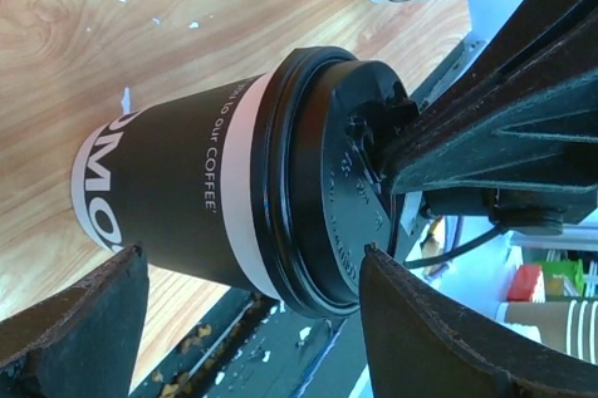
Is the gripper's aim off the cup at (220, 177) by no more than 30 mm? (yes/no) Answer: yes
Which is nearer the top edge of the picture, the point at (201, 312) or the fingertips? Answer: The fingertips are nearer the top of the picture than the point at (201, 312).
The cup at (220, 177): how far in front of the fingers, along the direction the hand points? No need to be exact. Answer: About 2 cm, forward only.
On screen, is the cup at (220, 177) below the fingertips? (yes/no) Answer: No.
